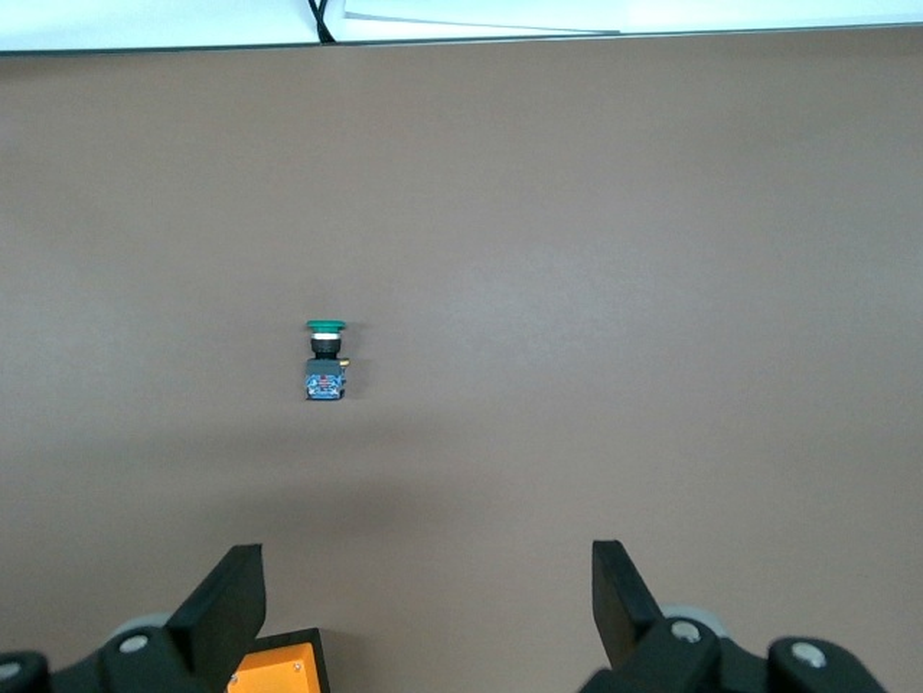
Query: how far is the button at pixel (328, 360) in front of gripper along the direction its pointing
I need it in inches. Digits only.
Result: 15.2
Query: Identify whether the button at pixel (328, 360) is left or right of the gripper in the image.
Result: left
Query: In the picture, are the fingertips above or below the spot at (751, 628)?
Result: above
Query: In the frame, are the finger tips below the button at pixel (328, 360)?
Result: yes
